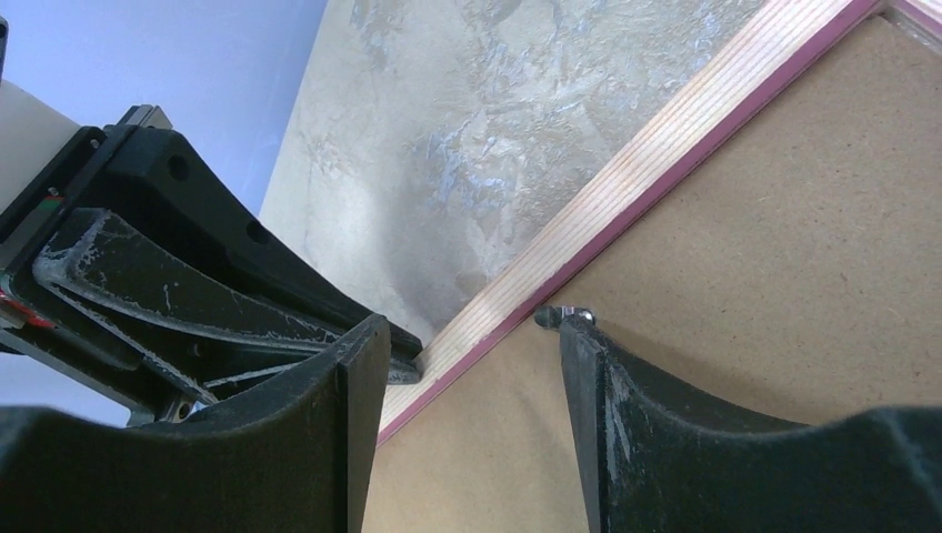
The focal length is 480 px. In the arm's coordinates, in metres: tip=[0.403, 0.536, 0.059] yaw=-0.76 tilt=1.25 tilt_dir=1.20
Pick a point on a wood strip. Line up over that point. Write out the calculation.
Wood strip: at (793, 30)
Spot straight below the gripper: (535, 327)
Offset right in the image ≈ 0.088 m
Offset up in the image ≈ 0.061 m
Image right, in the arm's axes = (cos(yaw), sin(yaw)) = (cos(-0.76), sin(-0.76)) = (0.725, -0.689)
Image up, in the arm's axes = (-sin(yaw), cos(yaw)) = (0.689, 0.725)
Move = offset right × image right + offset up × image up = 0.088 × (0.725, -0.689) + 0.061 × (0.689, 0.725) = (0.106, -0.016) m
Target = tip + move = (0.403, 0.536) + (0.106, -0.016) = (0.509, 0.520) m
Length of the move = √(0.106² + (-0.016)²) = 0.107 m
Lined up to begin with (within 0.02 m)? 0.107 ≥ 0.02, so no
